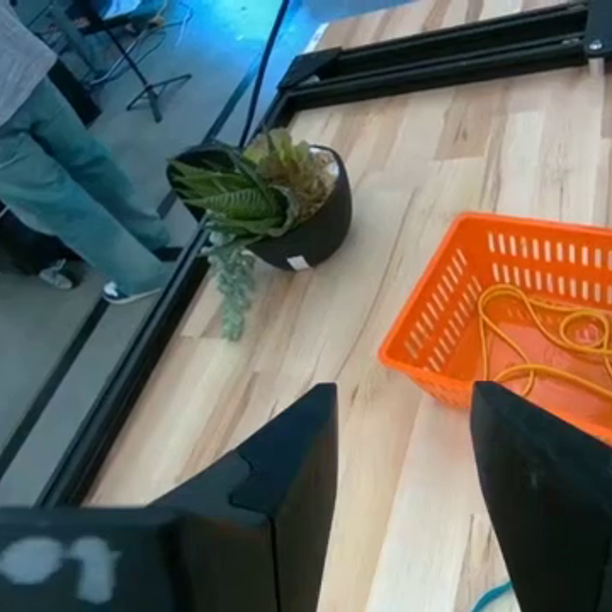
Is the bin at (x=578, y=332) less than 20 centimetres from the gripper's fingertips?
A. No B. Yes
A
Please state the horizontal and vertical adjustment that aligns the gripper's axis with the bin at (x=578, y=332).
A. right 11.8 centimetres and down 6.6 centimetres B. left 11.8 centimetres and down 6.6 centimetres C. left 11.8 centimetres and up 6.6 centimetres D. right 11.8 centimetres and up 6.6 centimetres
A
